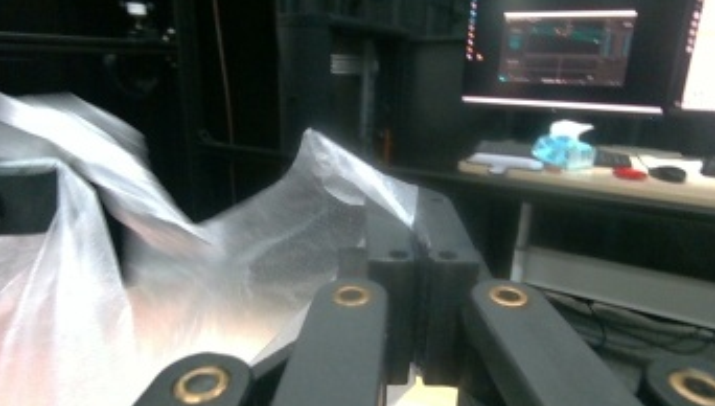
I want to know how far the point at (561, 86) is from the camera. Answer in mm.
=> Depth: 1443 mm.
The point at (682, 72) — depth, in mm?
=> The camera is 1261 mm from the point at (682, 72).
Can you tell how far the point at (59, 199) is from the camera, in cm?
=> Maybe 16.0 cm.
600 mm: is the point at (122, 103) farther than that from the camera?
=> yes
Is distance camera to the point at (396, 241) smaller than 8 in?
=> yes
